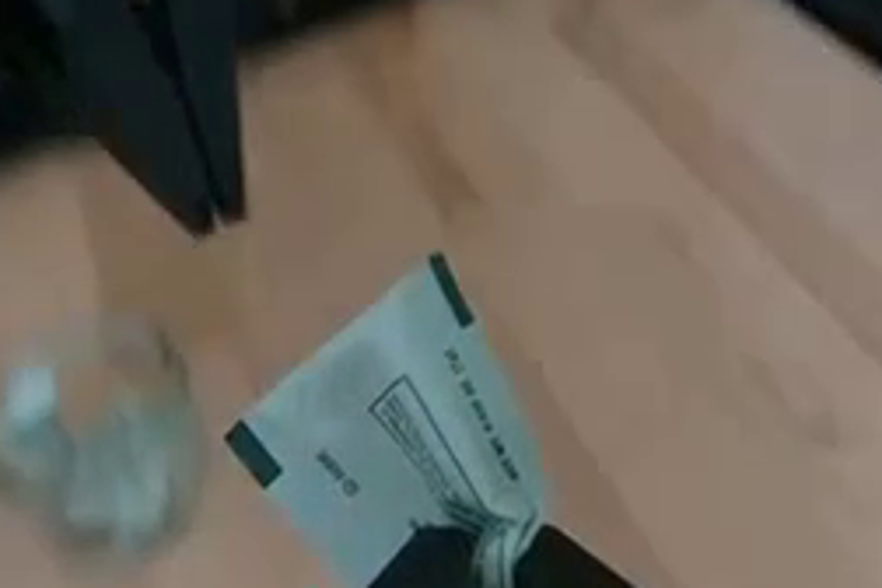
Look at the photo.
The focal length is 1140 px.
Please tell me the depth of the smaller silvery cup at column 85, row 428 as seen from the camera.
About 14in
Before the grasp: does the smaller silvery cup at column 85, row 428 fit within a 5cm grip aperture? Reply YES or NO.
NO
